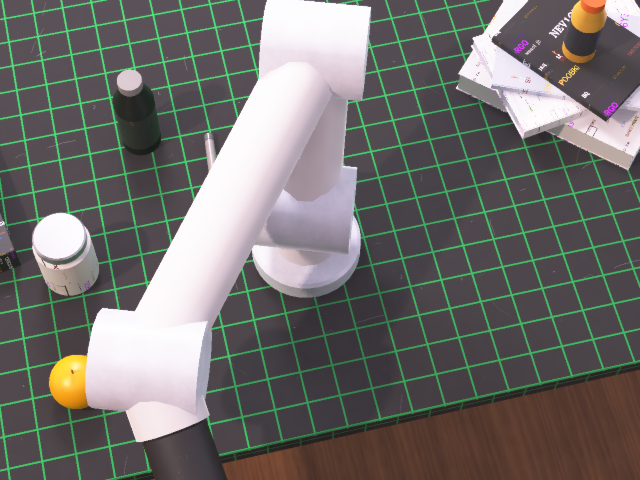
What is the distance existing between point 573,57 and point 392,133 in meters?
0.248

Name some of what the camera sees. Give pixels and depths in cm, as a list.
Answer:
- bottle (136,114): 168.1 cm

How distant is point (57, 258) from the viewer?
1.590 meters

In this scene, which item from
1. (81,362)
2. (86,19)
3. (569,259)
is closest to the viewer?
(81,362)

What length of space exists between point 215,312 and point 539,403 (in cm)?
121.3

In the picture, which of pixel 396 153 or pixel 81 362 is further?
pixel 396 153

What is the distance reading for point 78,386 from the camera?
1568 millimetres

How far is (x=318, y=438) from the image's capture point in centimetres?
161.5

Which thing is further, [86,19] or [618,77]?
[86,19]

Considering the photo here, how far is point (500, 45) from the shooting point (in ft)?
5.784

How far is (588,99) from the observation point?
1722 mm

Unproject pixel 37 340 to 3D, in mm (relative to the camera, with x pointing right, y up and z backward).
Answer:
(-339, -121, -1652)

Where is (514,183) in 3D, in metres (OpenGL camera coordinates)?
(0.247, 0.072, -1.752)

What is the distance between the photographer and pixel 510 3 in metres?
1.799

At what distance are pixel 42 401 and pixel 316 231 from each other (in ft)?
1.255

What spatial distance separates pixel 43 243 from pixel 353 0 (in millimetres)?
567

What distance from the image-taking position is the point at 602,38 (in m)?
1.763

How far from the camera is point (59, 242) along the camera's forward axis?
1.599m
